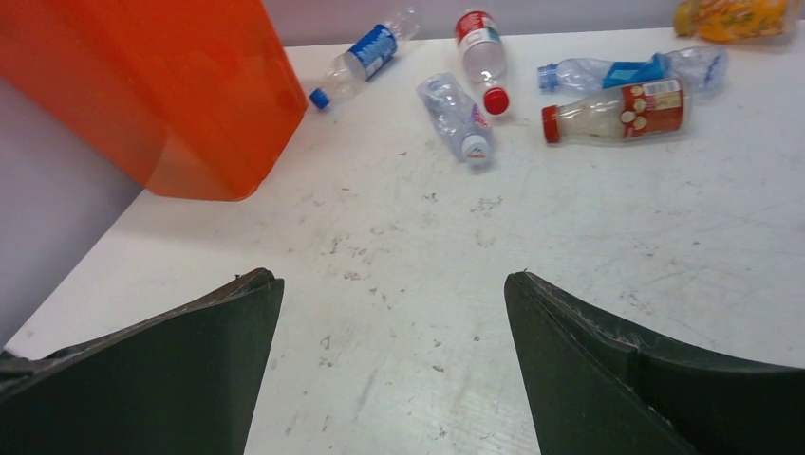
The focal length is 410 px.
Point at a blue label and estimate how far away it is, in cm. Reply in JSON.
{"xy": [373, 49], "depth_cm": 66.6}
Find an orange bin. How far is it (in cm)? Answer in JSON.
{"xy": [160, 75], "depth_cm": 44.2}
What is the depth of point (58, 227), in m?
0.632
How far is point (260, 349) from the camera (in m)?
0.130
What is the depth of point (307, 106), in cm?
70.2
